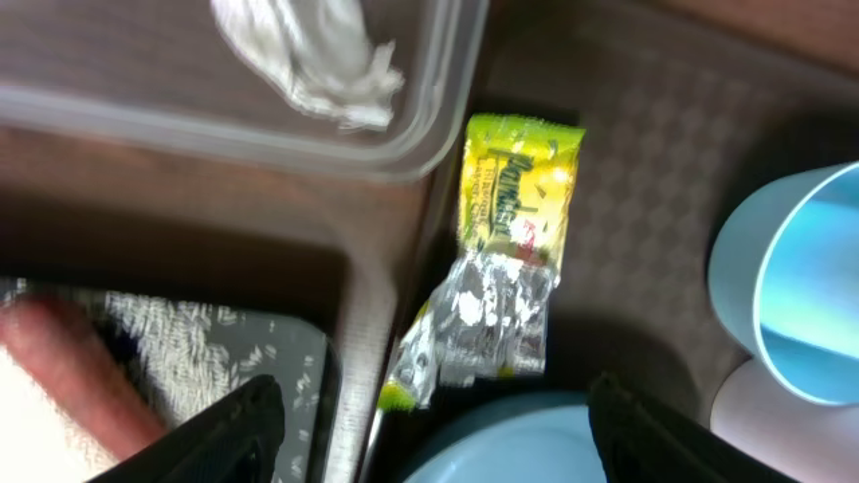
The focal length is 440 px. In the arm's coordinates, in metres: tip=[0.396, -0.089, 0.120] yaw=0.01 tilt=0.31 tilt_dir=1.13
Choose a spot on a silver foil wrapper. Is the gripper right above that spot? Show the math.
Silver foil wrapper: at (475, 337)
Spot straight below the gripper: (395, 266)
Offset right in the picture ≈ 0.037 m
Offset up in the picture ≈ -0.030 m
Picture right, in the arm's axes = (cos(yaw), sin(yaw)) = (cos(0.01), sin(0.01)) = (1.000, 0.010)
Picture up, in the arm's axes = (-sin(yaw), cos(yaw)) = (-0.010, 1.000)
Move = offset right × picture right + offset up × picture up = 0.037 × (1.000, 0.010) + (-0.030) × (-0.010, 1.000) = (0.037, -0.030) m
New position = tip + move = (0.396, -0.089) + (0.037, -0.030) = (0.433, -0.119) m
Length of the move = √(0.037² + (-0.030)²) = 0.048 m
Lined up (within 0.02 m)? 0.048 ≥ 0.02, so no
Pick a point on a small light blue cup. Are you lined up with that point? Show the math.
Small light blue cup: at (783, 275)
Spot straight below the gripper: (395, 266)
Offset right in the picture ≈ 0.183 m
Offset up in the picture ≈ 0.001 m
Picture right, in the arm's axes = (cos(yaw), sin(yaw)) = (cos(0.01), sin(0.01)) = (1.000, 0.010)
Picture up, in the arm's axes = (-sin(yaw), cos(yaw)) = (-0.010, 1.000)
Move = offset right × picture right + offset up × picture up = 0.183 × (1.000, 0.010) + 0.001 × (-0.010, 1.000) = (0.183, 0.003) m
New position = tip + move = (0.396, -0.089) + (0.183, 0.003) = (0.579, -0.086) m
Length of the move = √(0.183² + 0.003²) = 0.183 m
Lined up (within 0.02 m)? 0.183 ≥ 0.02, so no
